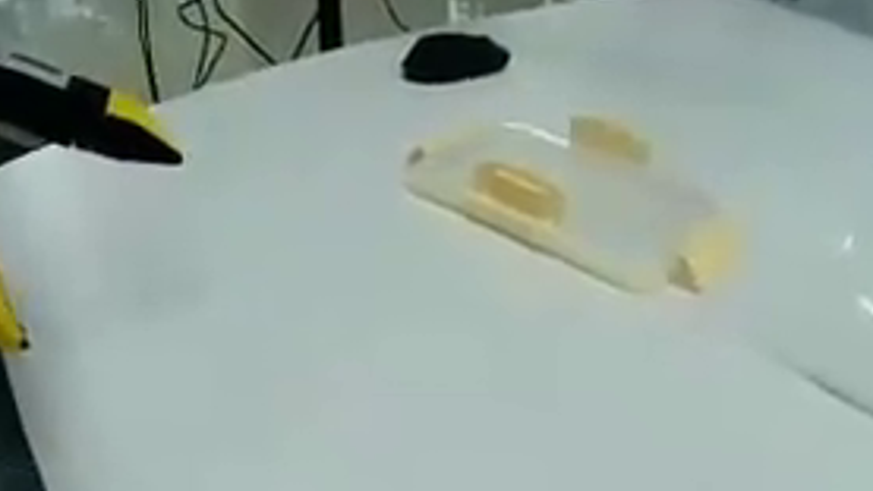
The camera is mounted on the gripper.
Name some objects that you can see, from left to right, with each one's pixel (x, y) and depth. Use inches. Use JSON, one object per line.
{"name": "black computer mouse", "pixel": [439, 58], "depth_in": 22.3}
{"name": "clear plastic tray", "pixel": [590, 196], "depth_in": 15.5}

